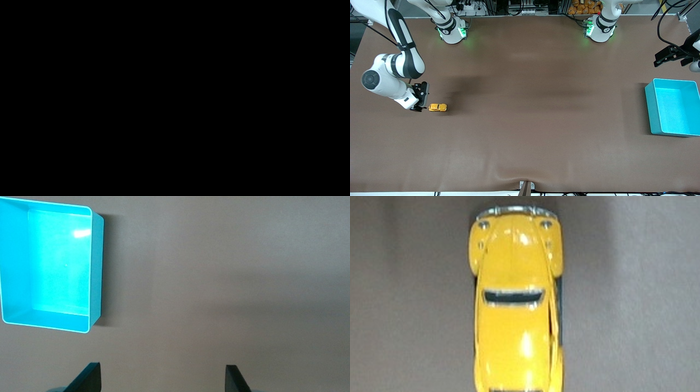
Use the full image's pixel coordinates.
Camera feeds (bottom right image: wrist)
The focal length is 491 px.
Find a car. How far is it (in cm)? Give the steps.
Location: (516, 311)
Opposite edges: (474, 312), (558, 312)
Span in pixels = 558 − 474 = 84 px
Physical span ≈ 4.0 cm
Distance from the camera = focal length × physical span ÷ span in pixels = 491 × 4.0 ÷ 84 = 23.4 cm
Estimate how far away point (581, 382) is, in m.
0.262
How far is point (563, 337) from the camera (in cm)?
26.1
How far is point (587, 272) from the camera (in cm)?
25.5
